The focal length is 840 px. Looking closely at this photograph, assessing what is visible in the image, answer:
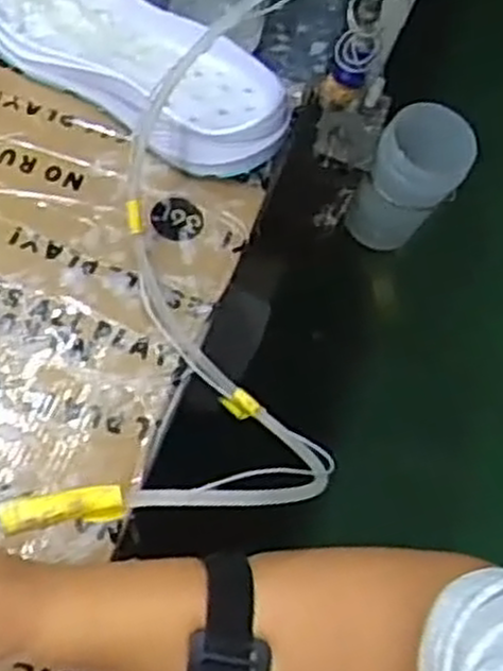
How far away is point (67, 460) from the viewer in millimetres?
452

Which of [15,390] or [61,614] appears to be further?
[15,390]

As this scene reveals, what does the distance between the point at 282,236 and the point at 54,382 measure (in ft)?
2.472

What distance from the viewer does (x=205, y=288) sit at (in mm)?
524

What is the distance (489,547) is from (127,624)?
3.971ft

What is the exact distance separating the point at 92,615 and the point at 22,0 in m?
0.418

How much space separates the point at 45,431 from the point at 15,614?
12.4cm

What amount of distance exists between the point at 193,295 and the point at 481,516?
105.8 cm

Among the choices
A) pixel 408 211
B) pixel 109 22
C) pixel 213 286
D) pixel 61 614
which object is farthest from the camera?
pixel 408 211

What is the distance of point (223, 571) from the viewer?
40.5 cm

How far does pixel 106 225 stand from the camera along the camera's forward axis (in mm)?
527

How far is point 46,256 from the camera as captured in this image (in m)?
0.508

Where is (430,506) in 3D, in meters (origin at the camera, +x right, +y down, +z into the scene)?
(0.307, 0.295, 1.514)

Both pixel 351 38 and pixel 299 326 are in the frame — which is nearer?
pixel 351 38

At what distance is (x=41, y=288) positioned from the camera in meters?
0.496

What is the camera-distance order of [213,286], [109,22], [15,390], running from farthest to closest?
[109,22]
[213,286]
[15,390]

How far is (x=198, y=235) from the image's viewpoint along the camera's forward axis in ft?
1.771

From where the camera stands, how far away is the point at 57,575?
1.261ft

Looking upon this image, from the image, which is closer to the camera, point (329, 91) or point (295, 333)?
point (329, 91)

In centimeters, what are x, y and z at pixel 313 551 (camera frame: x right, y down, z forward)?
(3.0, 10.5, 42.5)

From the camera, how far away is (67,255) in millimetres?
512

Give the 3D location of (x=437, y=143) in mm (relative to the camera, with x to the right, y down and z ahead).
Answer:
(157, -162, 719)

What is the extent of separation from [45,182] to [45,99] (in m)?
0.070
